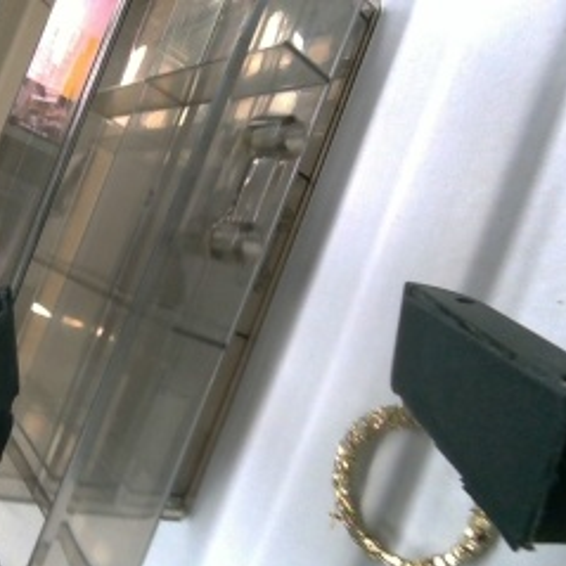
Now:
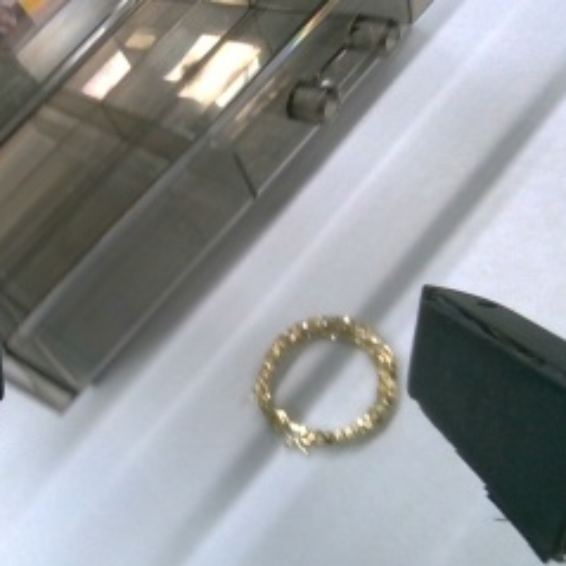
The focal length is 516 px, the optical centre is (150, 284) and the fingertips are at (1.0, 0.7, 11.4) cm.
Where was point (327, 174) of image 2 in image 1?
[346, 218]
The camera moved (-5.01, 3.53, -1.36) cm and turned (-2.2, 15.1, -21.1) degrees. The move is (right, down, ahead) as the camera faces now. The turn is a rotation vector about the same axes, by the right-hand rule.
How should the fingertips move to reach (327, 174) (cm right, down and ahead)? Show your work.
In image 1: (346, 218)
Lens distortion: small
With the camera's turn undone = (346, 218) rotated by (2.2, -15.1, 21.1) degrees = (218, 250)
Shift in x = 218 − 327 = -109 px
Pixels from centre = 218 − 150 = 68 px
Depth = (focal length × move right − pixels from centre × move ahead) / shift = (516 × (-5.01) − 68 × (-1.36)) / (-109) = (-2585.16 − (-92.48)) / (-109) = -2492.68 / (-109) = 22.9 cm
Right of the camera = (x − centre x) × depth / focal length = (327 − 150) × 22.9 / 516 = 7.9 cm
Down from the camera = (y − centre y) × depth / focal length = (174 − 284) × 22.9 / 516 = -4.9 cm
Offset = (right, down, depth) − fingertips = (7.9, -4.9, 22.9) − (1.0, 0.7, 11.4) = (6.9, -5.6, 11.5) cm
Is that point where the fingertips would close? no
